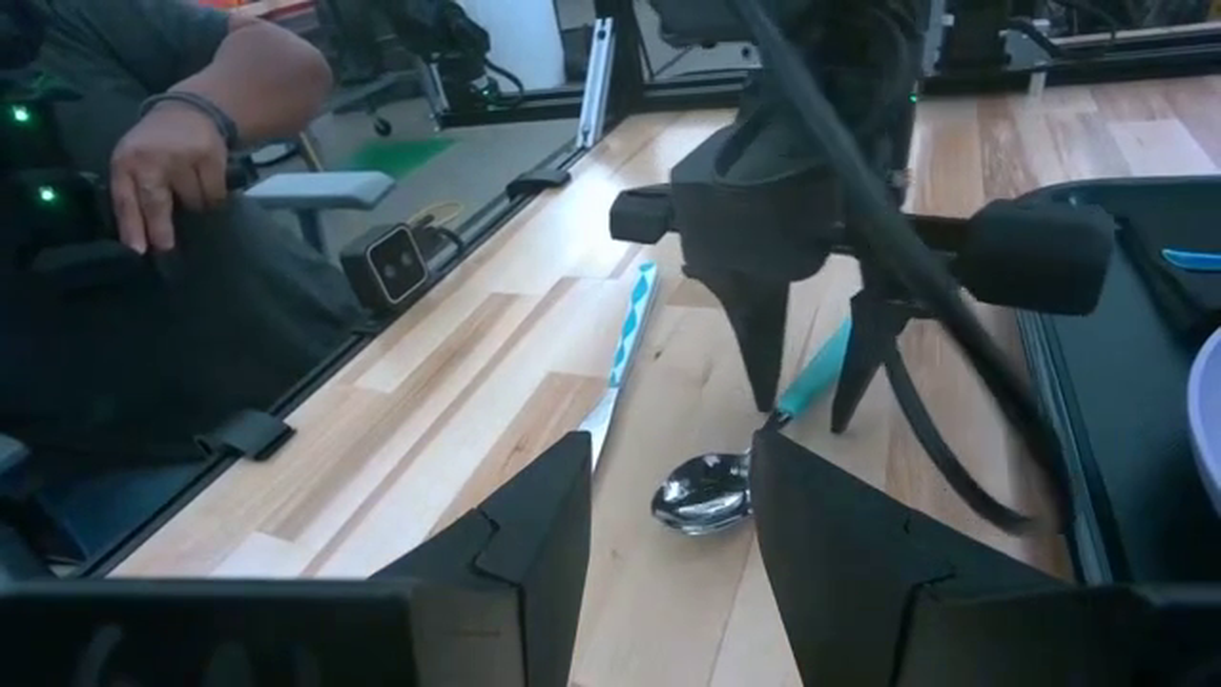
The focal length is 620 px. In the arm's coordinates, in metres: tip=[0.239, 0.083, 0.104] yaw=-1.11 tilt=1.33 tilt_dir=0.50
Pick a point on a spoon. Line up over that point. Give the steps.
Spoon: pixel (701, 499)
Going straight down, the gripper lands: below the image
Offset right in the image ≈ 0.009 m
Offset up in the image ≈ 0.085 m
Image right, in the arm's axes = (cos(yaw), sin(yaw)) = (cos(-1.11), sin(-1.11)) = (0.445, -0.896)
Image up, in the arm's axes = (-sin(yaw), cos(yaw)) = (0.896, 0.445)
Move = offset right * image right + offset up * image up = 0.009 * (0.445, -0.896) + 0.085 * (0.896, 0.445) = (0.080, 0.030) m
New position = tip + move = (0.239, 0.083) + (0.080, 0.030) = (0.319, 0.113) m
Length of the move = sqrt(0.080^2 + 0.030^2) = 0.085 m
Lined up before moving (within 0.02 m)? 0.085 >= 0.02, so no
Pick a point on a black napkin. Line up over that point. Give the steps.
Black napkin: pixel (1185, 292)
Going straight down, the gripper lands: below the image
Offset right in the image ≈ 0.253 m
Offset up in the image ≈ 0.181 m
Image right, in the arm's axes = (cos(yaw), sin(yaw)) = (cos(-1.11), sin(-1.11)) = (0.445, -0.896)
Image up, in the arm's axes = (-sin(yaw), cos(yaw)) = (0.896, 0.445)
Move = offset right * image right + offset up * image up = 0.253 * (0.445, -0.896) + 0.181 * (0.896, 0.445) = (0.275, -0.146) m
New position = tip + move = (0.239, 0.083) + (0.275, -0.146) = (0.514, -0.063) m
Length of the move = sqrt(0.275^2 + (-0.146)^2) = 0.311 m
Lined up before moving (within 0.02 m)? 0.311 >= 0.02, so no
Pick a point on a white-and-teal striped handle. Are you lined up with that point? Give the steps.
White-and-teal striped handle: pixel (645, 285)
Going straight down, the gripper lands: below the image
Offset right in the image ≈ -0.006 m
Offset up in the image ≈ 0.265 m
Image right, in the arm's axes = (cos(yaw), sin(yaw)) = (cos(-1.11), sin(-1.11)) = (0.445, -0.896)
Image up, in the arm's axes = (-sin(yaw), cos(yaw)) = (0.896, 0.445)
Move = offset right * image right + offset up * image up = -0.006 * (0.445, -0.896) + 0.265 * (0.896, 0.445) = (0.235, 0.123) m
New position = tip + move = (0.239, 0.083) + (0.235, 0.123) = (0.474, 0.206) m
Length of the move = sqrt(0.235^2 + 0.123^2) = 0.265 m
Lined up (within 0.02 m)? 0.265 >= 0.02, so no
